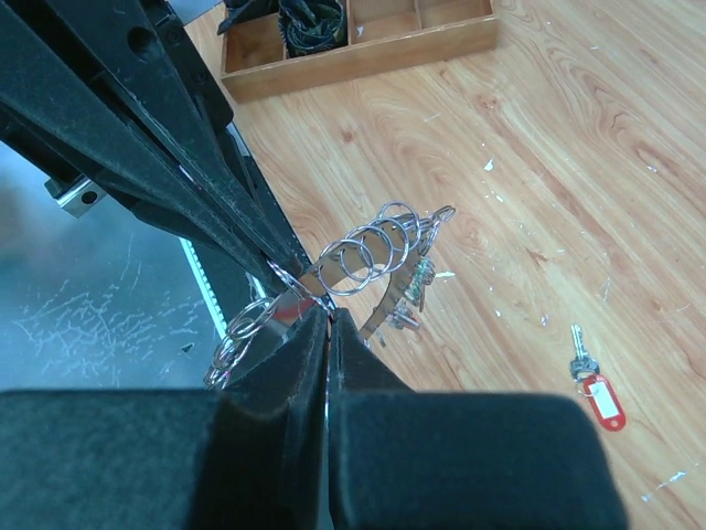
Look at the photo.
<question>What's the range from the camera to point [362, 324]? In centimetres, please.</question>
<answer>45</answer>
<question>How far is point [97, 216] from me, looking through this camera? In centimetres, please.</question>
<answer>58</answer>
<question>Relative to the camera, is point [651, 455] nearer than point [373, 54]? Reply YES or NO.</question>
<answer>YES.</answer>
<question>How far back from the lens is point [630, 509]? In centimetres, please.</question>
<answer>35</answer>
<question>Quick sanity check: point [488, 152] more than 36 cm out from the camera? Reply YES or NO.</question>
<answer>YES.</answer>
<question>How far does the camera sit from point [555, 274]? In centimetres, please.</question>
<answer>42</answer>
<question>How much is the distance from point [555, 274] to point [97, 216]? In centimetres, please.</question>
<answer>57</answer>
